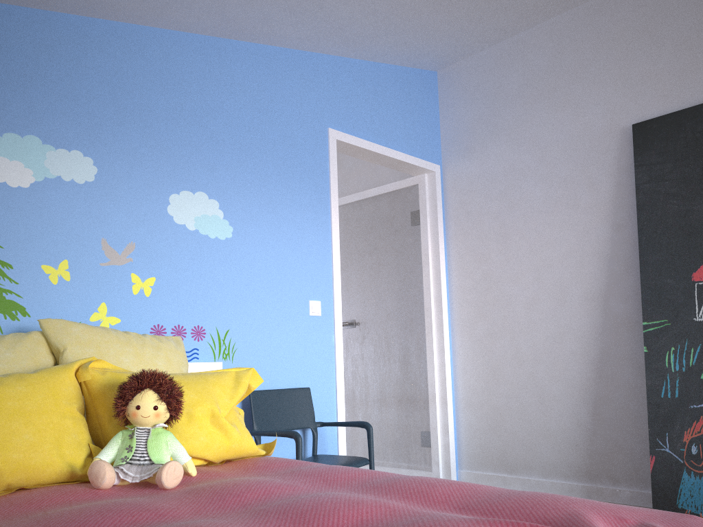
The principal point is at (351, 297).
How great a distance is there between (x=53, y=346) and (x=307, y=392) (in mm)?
1316

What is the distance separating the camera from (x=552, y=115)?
12.0 feet

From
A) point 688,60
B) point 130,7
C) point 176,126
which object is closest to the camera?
point 130,7

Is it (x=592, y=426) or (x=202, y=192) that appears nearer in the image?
(x=202, y=192)

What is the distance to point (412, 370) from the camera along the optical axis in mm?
4148

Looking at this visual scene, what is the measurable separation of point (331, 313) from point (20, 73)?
1.80 metres

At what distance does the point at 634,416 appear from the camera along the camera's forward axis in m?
3.20

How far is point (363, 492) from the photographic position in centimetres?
147

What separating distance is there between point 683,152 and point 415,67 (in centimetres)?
182

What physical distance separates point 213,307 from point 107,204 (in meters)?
0.64

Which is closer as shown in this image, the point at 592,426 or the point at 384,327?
the point at 592,426

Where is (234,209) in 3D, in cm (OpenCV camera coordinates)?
(-57, -43, 296)

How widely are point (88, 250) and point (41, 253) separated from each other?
18cm

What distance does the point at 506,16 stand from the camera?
11.5ft

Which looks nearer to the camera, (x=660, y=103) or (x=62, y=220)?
(x=62, y=220)

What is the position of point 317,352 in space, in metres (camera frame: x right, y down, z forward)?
(-0.18, 0.30, 3.24)

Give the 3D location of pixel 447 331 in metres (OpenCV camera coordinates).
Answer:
(0.64, 0.23, 4.04)

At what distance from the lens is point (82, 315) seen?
240 centimetres

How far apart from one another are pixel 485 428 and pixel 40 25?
317 cm

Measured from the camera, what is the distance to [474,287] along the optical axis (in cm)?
397

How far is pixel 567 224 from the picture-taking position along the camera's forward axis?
3535mm

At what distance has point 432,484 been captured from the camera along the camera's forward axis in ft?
4.86

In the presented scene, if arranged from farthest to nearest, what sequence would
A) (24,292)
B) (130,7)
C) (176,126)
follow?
(176,126)
(130,7)
(24,292)
